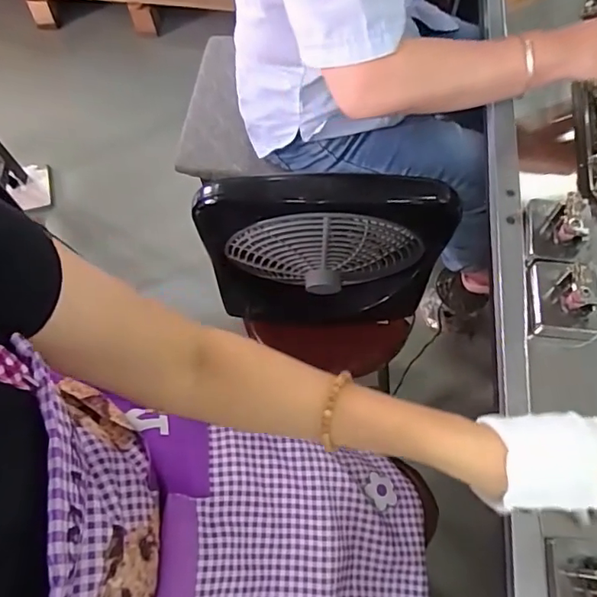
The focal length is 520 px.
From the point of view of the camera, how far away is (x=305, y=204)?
0.55m

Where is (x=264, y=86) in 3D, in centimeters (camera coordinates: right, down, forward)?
(-4.6, -28.4, 69.8)

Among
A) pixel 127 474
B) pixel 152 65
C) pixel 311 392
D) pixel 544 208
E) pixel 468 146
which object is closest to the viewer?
pixel 311 392

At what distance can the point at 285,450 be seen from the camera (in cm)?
53.2

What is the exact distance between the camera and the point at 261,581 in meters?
0.49

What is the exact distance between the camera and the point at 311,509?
517 mm

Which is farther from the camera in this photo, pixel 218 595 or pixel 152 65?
pixel 152 65

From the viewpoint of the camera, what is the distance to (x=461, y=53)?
1.546ft

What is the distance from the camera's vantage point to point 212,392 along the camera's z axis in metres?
0.37

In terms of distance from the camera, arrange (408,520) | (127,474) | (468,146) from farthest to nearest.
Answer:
(468,146) → (408,520) → (127,474)

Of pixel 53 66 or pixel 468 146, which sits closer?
pixel 468 146

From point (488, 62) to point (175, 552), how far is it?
520 mm

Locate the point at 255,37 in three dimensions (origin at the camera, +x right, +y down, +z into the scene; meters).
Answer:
(-0.053, -0.322, 0.641)

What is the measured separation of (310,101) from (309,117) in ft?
0.08

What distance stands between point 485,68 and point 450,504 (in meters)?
0.95

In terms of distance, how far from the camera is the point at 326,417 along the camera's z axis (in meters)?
0.36

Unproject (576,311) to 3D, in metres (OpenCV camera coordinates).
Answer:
(0.235, 0.011, 0.440)

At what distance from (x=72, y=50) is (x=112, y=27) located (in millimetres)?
169

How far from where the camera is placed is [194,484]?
0.49m

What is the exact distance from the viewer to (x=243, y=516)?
50.1cm

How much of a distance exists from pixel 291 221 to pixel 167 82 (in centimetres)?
131.4

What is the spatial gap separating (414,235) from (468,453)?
1.103 ft

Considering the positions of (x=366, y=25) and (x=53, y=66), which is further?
(x=53, y=66)
